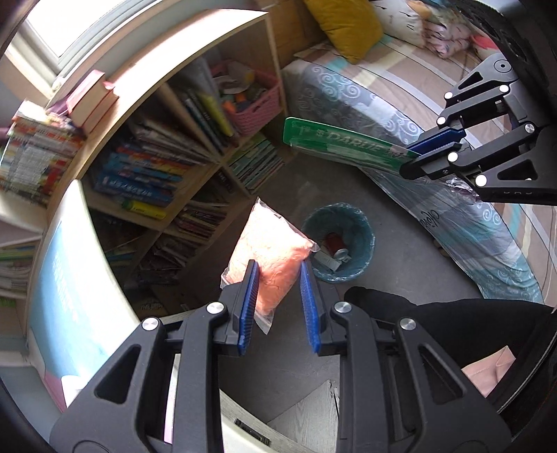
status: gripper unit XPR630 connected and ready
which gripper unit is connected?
XPR630
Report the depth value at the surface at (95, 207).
35.4 cm
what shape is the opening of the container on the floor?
it's round.
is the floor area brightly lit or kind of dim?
kind of dim
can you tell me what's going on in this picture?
a bedroom seen from above, with black gripper fingers near a crumpled pinkish item over the floor, another gripper holding something green, bookshelves on the left and a bed on the right.
